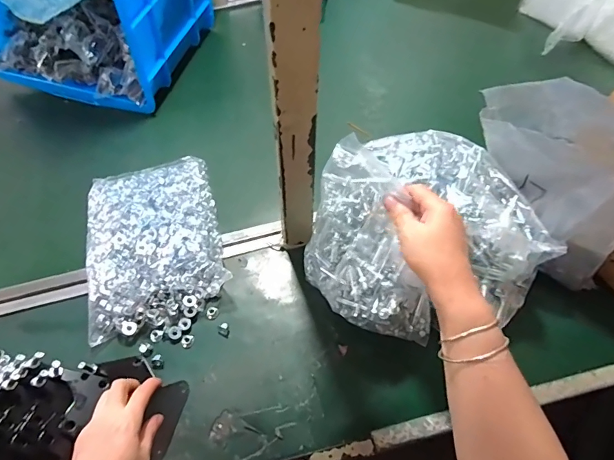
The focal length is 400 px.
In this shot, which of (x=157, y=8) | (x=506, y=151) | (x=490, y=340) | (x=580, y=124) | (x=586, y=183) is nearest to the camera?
(x=490, y=340)

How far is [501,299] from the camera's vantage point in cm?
52.1

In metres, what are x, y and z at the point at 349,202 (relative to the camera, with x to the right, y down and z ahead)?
(0.049, -0.033, 0.489)

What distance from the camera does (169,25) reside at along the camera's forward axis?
2.353ft

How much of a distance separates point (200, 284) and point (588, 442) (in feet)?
2.588

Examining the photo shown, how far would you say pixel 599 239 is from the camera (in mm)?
485

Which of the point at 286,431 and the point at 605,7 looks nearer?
the point at 286,431

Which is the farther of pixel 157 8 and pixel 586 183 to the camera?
pixel 157 8

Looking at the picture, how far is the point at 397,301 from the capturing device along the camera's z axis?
45.3 cm

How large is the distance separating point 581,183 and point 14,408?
680 mm

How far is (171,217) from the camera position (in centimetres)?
56.1

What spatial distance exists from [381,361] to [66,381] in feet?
1.259

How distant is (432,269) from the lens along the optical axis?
1.244ft

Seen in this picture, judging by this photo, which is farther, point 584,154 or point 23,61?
point 23,61

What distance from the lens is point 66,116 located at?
75.0 cm

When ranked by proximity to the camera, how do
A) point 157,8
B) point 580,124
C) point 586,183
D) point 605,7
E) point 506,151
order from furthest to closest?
point 605,7 → point 157,8 → point 506,151 → point 580,124 → point 586,183

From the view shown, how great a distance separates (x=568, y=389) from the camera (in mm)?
488

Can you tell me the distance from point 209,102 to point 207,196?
0.777 ft

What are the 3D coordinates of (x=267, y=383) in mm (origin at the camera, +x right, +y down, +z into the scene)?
(-50, 190, 492)

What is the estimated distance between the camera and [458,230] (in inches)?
15.36

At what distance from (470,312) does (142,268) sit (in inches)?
15.31

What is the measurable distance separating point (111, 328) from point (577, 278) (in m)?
0.605

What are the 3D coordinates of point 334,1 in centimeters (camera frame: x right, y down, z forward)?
(5.9, -51.1, 90.4)
